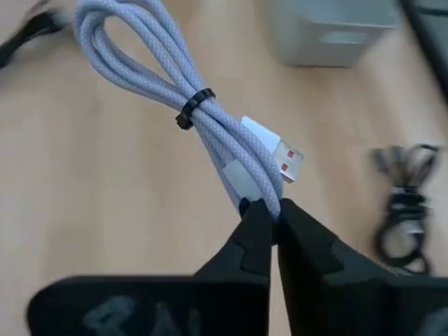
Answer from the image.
hey which is further back, the surface at (144, 238) or the grey tray at (337, 32) Probably the grey tray at (337, 32).
From the camera, how far is the surface at (278, 72)? 39.7 centimetres, roughly.
Would you say the surface at (151, 233) sits under 47 centimetres away from the camera? Yes
Find the depth of the surface at (34, 184). Close to 28.3 centimetres.
does the surface at (15, 320) sit further than 10 centimetres away from the lens Yes
how far away is the surface at (5, 117) from the camera in this shot That's 30.2 centimetres.
How far apart are the grey tray at (337, 32) and the surface at (151, 233) in real space, point to point? Looks like 30.1 centimetres.
Tell me the distance from the viewpoint to the surface at (400, 210). Close to 32.9 centimetres.
